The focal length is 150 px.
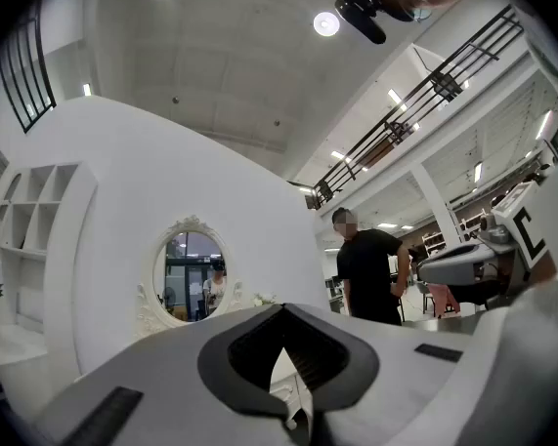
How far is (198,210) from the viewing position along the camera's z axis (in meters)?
1.013

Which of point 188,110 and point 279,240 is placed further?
point 188,110

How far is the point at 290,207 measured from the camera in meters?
1.416

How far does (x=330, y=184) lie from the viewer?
154.94 inches

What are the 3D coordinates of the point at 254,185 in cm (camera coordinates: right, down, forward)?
(-22.7, -34.6, 134.0)

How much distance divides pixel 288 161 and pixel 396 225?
4766mm

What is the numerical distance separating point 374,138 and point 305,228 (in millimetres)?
3329

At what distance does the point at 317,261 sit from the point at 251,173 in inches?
40.89

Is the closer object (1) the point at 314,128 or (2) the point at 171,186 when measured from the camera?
(2) the point at 171,186

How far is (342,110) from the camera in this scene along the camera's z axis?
11.744 feet

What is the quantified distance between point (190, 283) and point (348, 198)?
3513 millimetres

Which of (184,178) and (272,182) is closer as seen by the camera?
(184,178)

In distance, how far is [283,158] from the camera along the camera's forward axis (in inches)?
206.07

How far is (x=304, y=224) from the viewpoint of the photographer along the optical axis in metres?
1.391

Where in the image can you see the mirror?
(189, 275)

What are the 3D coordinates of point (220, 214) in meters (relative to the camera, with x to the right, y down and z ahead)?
(-0.444, -0.068, 1.076)

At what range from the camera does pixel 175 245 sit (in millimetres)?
851

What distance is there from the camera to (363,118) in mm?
3679
